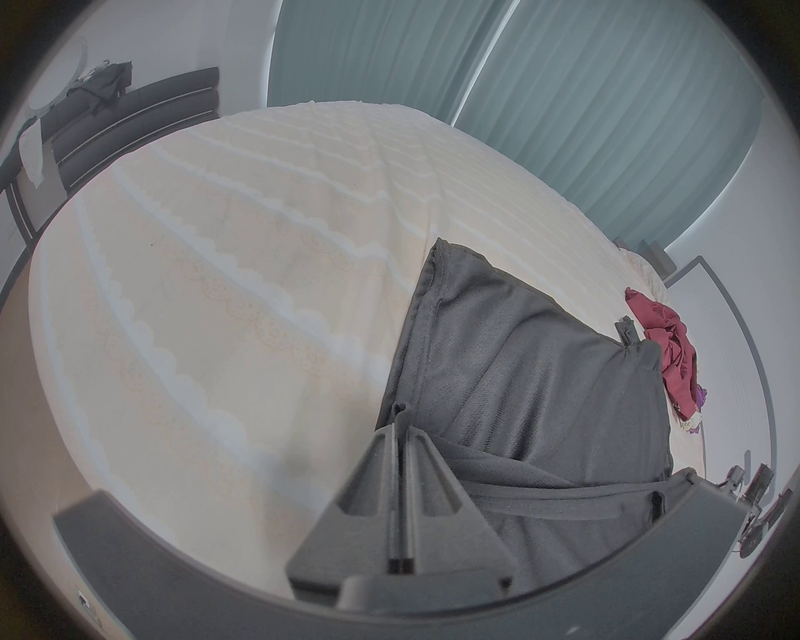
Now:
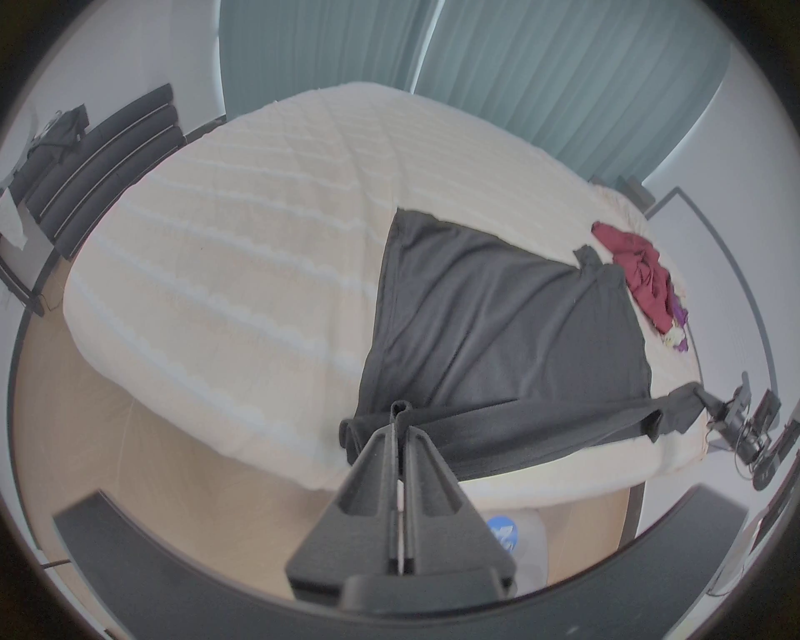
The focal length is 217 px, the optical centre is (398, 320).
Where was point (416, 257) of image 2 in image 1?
[458, 321]
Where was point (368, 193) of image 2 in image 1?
[397, 212]
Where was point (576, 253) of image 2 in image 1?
[618, 326]
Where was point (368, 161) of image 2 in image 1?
[402, 176]
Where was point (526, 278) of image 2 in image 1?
[582, 363]
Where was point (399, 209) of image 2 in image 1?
[440, 240]
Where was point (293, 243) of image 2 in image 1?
[272, 262]
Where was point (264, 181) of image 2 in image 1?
[267, 172]
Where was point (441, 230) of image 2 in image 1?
[492, 282]
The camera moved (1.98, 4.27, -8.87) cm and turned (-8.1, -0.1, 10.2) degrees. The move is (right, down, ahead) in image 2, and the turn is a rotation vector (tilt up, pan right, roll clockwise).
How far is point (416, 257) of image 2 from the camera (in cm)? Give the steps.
Same point in image 1: (458, 321)
Lens distortion: small
With the camera's turn undone = (458, 321) rotated by (8.1, 0.1, -10.2) degrees = (456, 279)
Disparity in x = 456 - 416 = 40 px
Pixels from centre = 456 - 398 = 58 px
Depth = (focal length · move right - pixels from centre · move ahead) / disparity = (217 · 1.98 - 58 · (-8.87)) / 40 = (429.66 - (-514.46)) / 40 = 944.12 / 40 = 23.6 cm
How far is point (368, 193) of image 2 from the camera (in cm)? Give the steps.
Same point in image 1: (397, 212)
Lens distortion: too large to triangulate
Depth ≈ 29.1 cm
